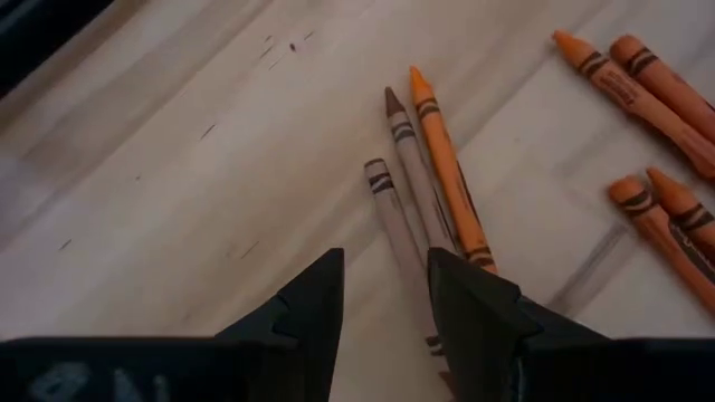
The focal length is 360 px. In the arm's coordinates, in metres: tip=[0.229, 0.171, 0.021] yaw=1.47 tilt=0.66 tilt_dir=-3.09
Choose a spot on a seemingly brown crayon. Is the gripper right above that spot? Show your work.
Seemingly brown crayon: at (641, 63)
Spot straight below the gripper: (396, 276)
Error right in the image ≈ 0.097 m
Error up in the image ≈ 0.078 m
Image right, in the arm's axes = (cos(yaw), sin(yaw)) = (cos(1.47), sin(1.47)) = (0.101, 0.995)
Image up, in the arm's axes = (-sin(yaw), cos(yaw)) = (-0.995, 0.101)
Move = error right * image right + error up * image up = 0.097 * (0.101, 0.995) + 0.078 * (-0.995, 0.101) = (-0.068, 0.104) m
New position = tip + move = (0.229, 0.171) + (-0.068, 0.104) = (0.161, 0.275) m
Length of the move = sqrt((-0.068)^2 + 0.104^2) = 0.124 m
Lined up (within 0.02 m)? 0.124 >= 0.02, so no
